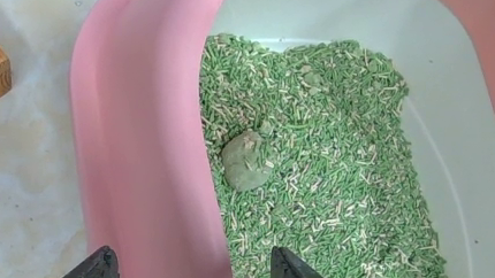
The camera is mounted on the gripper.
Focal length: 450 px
* **estimated depth of the green litter @ (339, 200):** 30.9 cm.
* **the green litter @ (339, 200) side relative to gripper (left/right):** Right.
